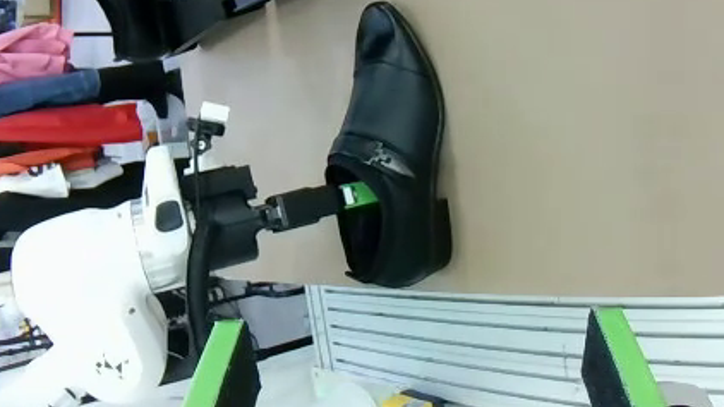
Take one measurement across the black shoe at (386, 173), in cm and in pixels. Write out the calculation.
Physical span: about 26.8 cm
Edge pixels: (377, 4), (393, 285)
Span in the image = sqrt((393 - 377)^2 + (285 - 4)^2) = 281 px
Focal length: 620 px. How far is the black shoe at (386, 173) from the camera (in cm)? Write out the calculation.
Depth = focal length * physical span / span in the image = 620 * 26.8 / 281 = 59.1 cm
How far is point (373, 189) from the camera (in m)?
0.555
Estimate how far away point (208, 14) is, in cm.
79.6
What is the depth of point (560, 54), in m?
0.490
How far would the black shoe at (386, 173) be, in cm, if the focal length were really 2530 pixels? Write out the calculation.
Depth = focal length * physical span / span in the image = 2530 * 26.8 / 281 = 241.3 cm
